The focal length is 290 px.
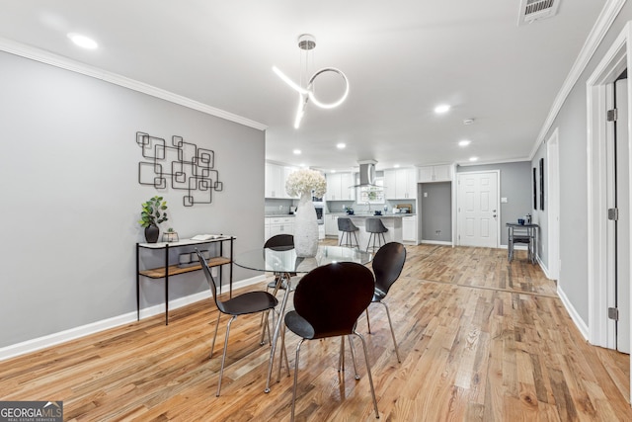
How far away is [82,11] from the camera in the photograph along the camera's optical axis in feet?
6.01

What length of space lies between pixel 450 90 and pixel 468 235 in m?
5.66

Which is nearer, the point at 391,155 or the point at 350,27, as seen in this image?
the point at 350,27

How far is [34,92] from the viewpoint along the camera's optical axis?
7.52 feet

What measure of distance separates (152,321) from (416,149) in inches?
214

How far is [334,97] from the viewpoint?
3.24 meters

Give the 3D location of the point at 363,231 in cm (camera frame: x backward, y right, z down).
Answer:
(-707, 116, 50)

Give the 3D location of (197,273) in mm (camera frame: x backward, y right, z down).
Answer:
(-3469, -1404, 740)

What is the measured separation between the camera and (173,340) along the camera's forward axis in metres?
2.46

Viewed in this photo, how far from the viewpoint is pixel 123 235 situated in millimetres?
2785

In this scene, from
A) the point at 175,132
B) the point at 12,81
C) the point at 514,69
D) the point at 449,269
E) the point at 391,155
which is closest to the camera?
the point at 12,81

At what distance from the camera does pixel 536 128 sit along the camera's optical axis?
14.8 feet

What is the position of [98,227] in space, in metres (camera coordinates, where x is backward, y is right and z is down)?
(-2.62, -1.96, 0.15)

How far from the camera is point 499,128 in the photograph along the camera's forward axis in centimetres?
450

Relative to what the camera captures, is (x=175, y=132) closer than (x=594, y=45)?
No

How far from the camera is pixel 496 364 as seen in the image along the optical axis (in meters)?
2.06

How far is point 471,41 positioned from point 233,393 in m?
2.92

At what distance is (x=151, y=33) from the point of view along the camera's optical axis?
206 cm

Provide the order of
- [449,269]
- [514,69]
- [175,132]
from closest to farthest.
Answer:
1. [514,69]
2. [175,132]
3. [449,269]

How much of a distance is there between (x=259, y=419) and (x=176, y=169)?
261 cm

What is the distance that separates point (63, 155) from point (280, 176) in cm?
569

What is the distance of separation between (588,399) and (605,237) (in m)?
1.19

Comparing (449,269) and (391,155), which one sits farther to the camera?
(391,155)
